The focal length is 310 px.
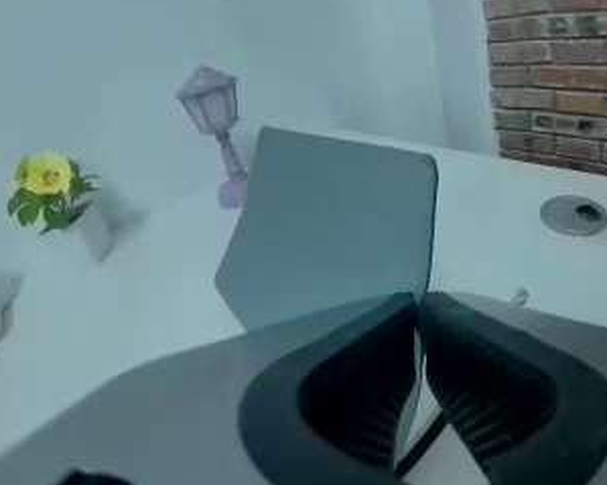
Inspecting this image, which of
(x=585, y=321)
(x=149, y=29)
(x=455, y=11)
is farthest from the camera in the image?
(x=455, y=11)

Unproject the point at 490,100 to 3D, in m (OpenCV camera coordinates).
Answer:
(0.463, -0.347, 0.614)

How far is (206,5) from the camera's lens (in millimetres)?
412

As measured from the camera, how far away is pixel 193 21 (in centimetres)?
41.7

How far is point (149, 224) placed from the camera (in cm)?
47.5

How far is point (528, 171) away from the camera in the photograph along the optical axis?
0.940ft

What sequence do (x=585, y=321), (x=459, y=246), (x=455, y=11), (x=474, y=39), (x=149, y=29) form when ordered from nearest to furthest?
(x=585, y=321), (x=459, y=246), (x=149, y=29), (x=455, y=11), (x=474, y=39)

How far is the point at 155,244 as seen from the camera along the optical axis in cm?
42.4

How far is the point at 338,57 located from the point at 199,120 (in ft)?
1.119

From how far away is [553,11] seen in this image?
1.165ft

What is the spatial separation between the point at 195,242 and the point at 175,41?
1.001 feet

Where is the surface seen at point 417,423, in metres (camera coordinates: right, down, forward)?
(0.052, 0.099, 0.154)

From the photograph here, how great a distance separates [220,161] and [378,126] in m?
0.367

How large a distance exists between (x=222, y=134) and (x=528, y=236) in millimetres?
382

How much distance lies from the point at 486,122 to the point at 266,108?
55.1cm

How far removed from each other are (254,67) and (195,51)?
0.104 meters

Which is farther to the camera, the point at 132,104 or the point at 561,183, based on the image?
the point at 132,104

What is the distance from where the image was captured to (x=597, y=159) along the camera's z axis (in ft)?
1.506

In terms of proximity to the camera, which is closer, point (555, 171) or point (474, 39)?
point (555, 171)

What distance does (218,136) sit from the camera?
1.345ft

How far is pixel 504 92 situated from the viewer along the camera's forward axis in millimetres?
566

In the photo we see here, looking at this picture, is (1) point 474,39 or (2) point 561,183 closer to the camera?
(2) point 561,183

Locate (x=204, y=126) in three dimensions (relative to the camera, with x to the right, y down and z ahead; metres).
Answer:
(-0.134, -0.140, 0.389)
